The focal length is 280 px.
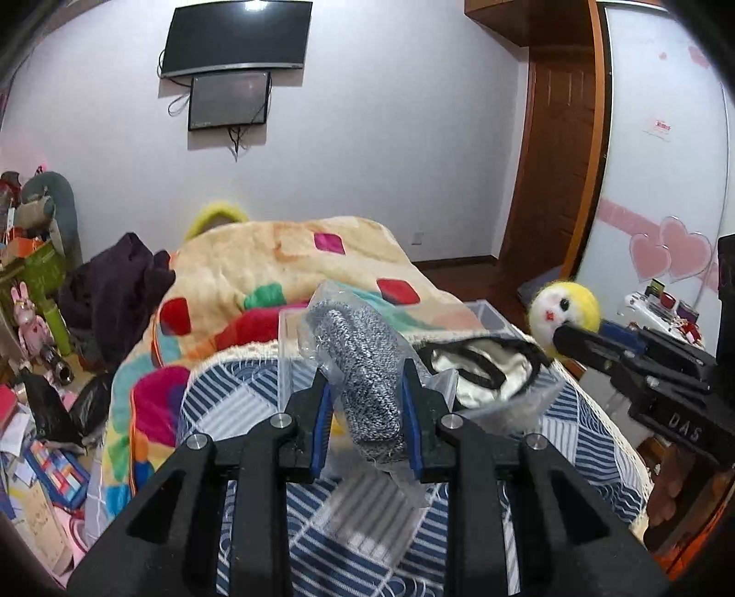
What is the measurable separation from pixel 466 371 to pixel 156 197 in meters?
1.545

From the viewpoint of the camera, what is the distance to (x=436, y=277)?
6.589 ft

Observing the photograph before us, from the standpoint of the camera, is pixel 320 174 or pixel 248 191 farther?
pixel 320 174

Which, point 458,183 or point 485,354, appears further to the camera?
point 458,183

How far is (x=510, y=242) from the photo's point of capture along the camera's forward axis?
2.123 meters

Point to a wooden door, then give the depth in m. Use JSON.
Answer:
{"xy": [556, 174], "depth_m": 1.567}

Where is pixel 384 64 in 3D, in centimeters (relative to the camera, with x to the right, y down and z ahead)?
(9.1, -132.5, 120.0)

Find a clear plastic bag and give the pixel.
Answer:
(363, 363)

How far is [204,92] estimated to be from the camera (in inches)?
34.61

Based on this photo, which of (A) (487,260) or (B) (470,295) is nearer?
(B) (470,295)

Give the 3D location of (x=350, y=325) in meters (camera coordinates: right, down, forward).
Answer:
(-0.008, 0.013, 0.125)

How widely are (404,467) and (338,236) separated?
29.57 inches

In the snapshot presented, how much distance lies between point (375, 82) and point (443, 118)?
526 mm

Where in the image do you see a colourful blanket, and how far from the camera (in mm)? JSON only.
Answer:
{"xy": [285, 271], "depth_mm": 641}

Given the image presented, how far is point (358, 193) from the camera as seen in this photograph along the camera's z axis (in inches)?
62.09

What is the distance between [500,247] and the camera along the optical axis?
2243 mm

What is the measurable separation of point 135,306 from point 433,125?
1798 mm

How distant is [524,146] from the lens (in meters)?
1.766

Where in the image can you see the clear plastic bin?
[487,312]

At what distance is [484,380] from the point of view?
218 mm

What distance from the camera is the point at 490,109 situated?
1610 millimetres
